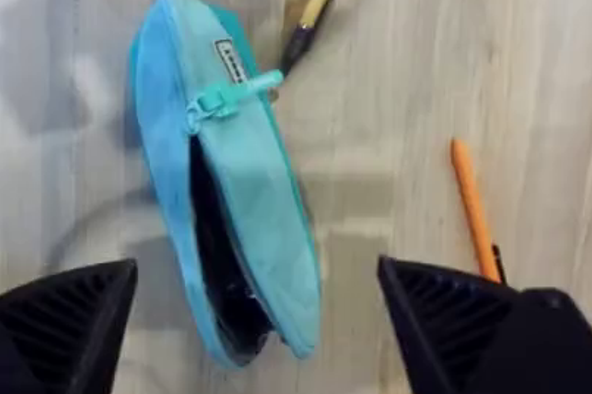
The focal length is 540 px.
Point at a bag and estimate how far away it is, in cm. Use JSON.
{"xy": [212, 143], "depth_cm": 29.1}
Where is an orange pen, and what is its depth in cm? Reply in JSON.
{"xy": [489, 263], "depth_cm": 38.6}
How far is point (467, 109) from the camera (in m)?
0.38
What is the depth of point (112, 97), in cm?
36.7
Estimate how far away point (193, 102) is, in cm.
27.8
